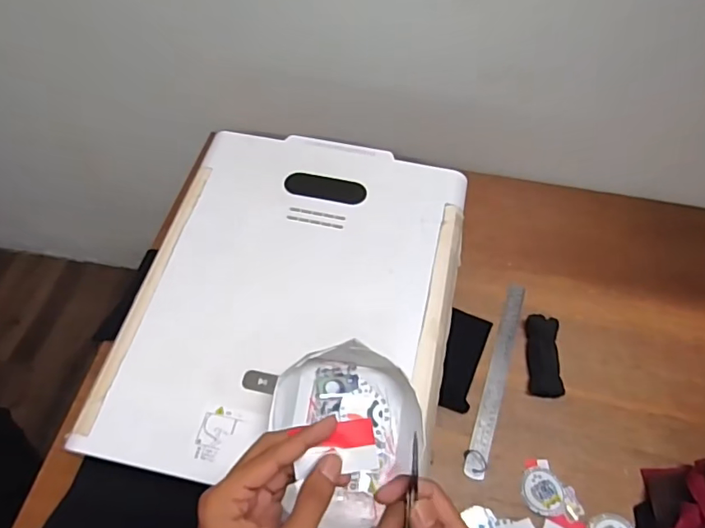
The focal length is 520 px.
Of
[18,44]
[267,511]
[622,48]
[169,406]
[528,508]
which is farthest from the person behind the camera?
[18,44]

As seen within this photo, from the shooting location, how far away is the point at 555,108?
1.013 metres

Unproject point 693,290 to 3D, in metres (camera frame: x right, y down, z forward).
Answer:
(0.561, 0.044, 0.850)

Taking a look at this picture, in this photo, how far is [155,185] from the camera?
7.320ft

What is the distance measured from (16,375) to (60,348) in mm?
144

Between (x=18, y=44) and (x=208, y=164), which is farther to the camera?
(x=18, y=44)

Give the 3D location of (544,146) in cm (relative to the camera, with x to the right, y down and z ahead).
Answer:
(39.2, -24.0, 105.8)

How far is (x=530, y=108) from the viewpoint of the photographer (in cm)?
104.7

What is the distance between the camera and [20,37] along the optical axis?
72.68 inches

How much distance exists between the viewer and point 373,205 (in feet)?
2.476

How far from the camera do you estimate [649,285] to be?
860mm

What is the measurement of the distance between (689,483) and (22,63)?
2274 mm

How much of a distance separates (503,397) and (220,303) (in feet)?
1.448

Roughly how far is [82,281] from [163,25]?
106.9cm

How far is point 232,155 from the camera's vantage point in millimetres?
796

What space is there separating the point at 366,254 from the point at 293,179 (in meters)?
0.170

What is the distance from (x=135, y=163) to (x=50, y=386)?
0.964 m

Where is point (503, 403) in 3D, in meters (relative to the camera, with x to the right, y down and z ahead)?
(0.226, 0.210, 0.778)

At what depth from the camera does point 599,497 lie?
709 mm

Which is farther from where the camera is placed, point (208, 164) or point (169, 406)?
point (208, 164)

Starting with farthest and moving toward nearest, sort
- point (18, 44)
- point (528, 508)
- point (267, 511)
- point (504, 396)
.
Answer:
1. point (18, 44)
2. point (504, 396)
3. point (528, 508)
4. point (267, 511)

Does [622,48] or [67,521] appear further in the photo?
[622,48]

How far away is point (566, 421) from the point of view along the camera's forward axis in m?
0.763
